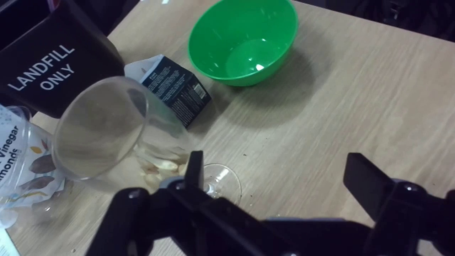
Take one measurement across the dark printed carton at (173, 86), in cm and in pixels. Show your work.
True span ≈ 12.3 cm
Opposite edges: (143, 60), (201, 110)
Span in pixels = √((201 - 143)² + (110 - 60)²) = 77 px
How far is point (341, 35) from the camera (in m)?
0.375
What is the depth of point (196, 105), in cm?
39.5
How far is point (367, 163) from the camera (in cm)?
13.9
